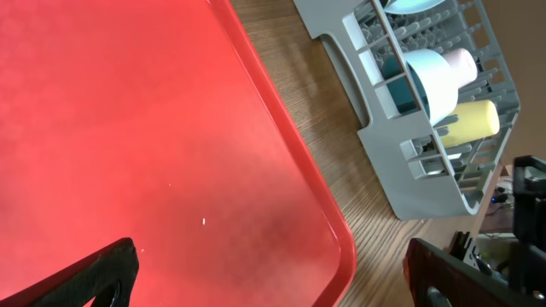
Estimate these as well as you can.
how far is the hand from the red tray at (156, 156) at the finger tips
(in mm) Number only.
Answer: 185
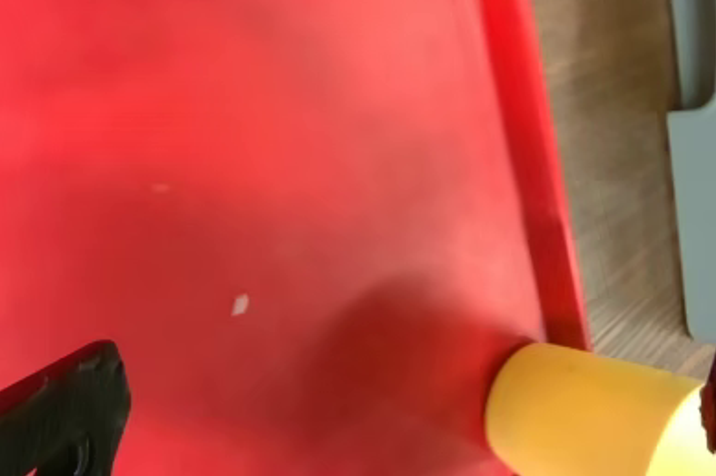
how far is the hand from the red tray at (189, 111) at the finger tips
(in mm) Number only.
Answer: 116
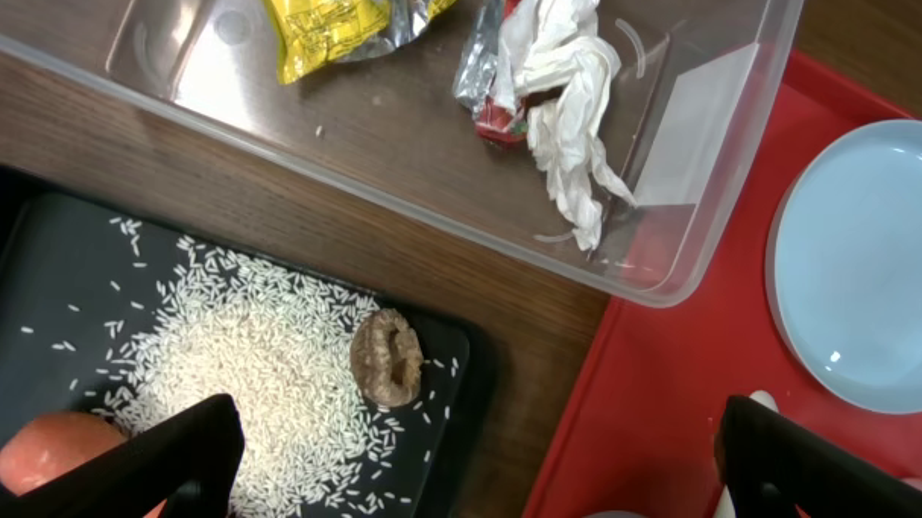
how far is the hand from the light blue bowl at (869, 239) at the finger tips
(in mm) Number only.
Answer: 348
